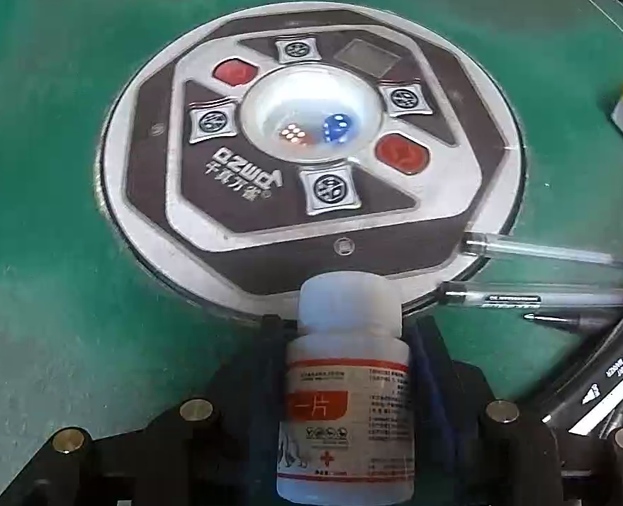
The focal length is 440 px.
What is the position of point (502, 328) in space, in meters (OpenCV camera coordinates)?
(0.066, 0.028, 0.141)

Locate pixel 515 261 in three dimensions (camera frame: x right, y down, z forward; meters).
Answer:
(0.077, 0.004, 0.153)

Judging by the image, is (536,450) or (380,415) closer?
(536,450)

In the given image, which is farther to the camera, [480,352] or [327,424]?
[480,352]

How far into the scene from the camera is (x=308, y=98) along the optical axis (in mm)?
190

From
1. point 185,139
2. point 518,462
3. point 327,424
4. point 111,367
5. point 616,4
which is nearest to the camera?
point 518,462

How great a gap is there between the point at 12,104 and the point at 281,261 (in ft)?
0.62

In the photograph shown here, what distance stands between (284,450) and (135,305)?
0.08 m

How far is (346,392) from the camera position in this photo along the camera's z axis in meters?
0.10

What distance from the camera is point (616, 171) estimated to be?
0.17 meters

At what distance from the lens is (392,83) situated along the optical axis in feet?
0.64

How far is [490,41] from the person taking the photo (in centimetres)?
21.9

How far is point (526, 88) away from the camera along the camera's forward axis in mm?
199

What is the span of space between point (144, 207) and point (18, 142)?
0.10 m

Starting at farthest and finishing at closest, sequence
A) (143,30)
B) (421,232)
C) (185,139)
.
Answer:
(143,30)
(185,139)
(421,232)

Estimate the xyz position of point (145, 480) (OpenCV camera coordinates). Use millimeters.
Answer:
(-29, 39, 64)

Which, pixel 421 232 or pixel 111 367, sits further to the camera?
pixel 421 232

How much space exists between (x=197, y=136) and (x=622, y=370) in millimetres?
188

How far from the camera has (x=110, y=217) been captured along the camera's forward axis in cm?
16.2

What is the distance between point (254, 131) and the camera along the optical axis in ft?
0.59

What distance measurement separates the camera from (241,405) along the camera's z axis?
3.42 inches

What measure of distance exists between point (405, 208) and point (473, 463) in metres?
0.11

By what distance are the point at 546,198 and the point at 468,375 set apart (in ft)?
0.36
